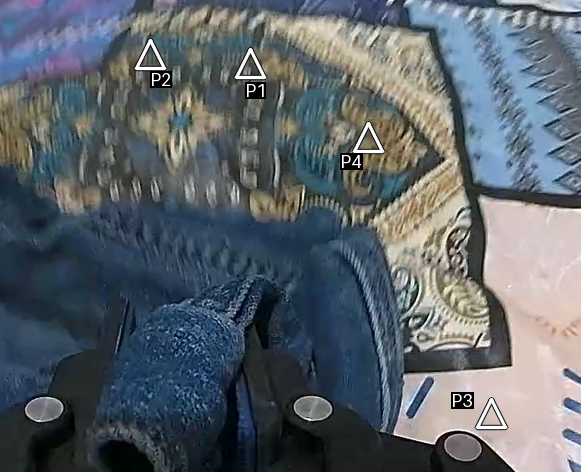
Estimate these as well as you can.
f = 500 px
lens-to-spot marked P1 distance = 8 inches
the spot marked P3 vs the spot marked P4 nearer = the spot marked P3
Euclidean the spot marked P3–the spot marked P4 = 5 inches
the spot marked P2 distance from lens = 8 inches
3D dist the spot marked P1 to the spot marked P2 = 2 inches
